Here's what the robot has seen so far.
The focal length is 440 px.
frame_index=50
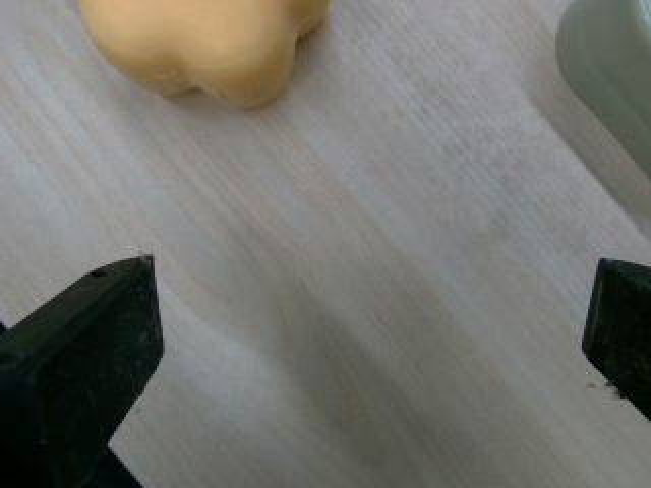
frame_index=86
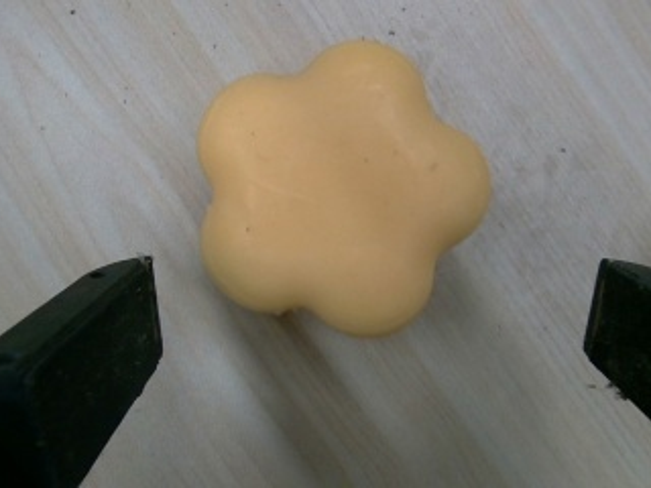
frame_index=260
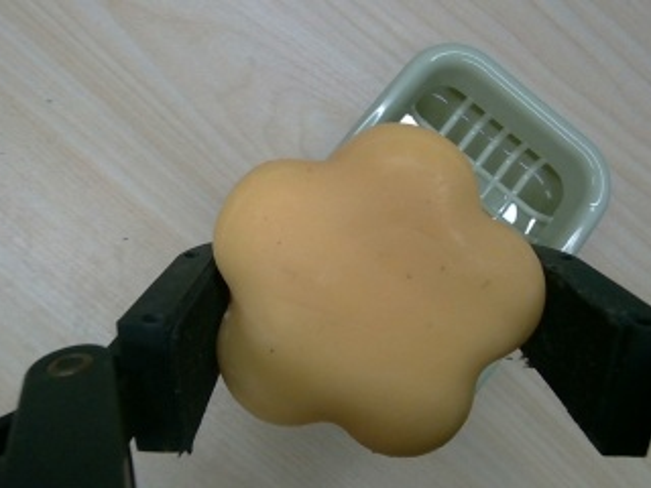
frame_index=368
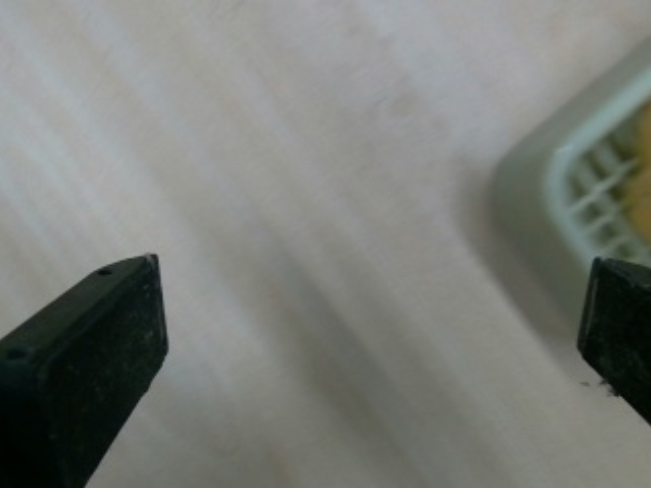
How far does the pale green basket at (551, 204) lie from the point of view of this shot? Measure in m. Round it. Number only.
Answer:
0.13
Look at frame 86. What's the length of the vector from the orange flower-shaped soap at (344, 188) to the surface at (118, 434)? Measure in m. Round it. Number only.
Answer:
0.09
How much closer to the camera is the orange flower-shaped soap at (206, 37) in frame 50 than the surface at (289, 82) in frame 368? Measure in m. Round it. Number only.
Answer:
0.05
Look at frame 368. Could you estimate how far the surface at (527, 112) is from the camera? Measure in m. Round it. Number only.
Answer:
0.16
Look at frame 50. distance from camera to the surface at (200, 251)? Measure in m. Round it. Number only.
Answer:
0.14
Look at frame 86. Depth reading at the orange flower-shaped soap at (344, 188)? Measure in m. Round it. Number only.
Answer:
0.09
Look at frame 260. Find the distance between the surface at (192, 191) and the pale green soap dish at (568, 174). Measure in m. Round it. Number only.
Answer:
0.14
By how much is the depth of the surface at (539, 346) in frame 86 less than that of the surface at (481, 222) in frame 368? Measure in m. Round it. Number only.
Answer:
0.04
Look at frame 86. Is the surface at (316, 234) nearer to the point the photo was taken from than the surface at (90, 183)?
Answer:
yes
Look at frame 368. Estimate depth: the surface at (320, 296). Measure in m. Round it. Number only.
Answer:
0.16
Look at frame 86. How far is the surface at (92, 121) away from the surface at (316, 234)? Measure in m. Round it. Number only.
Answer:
0.08
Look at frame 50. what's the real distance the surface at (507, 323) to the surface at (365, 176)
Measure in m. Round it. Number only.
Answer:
0.06
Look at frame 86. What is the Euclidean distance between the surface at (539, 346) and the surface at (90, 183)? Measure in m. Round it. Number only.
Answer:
0.13
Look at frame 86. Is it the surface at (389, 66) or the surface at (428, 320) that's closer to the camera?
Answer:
surface at (389, 66)
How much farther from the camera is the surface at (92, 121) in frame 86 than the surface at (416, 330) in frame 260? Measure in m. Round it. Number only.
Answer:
0.05
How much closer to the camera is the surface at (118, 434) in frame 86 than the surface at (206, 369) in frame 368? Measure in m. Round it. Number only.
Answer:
0.03
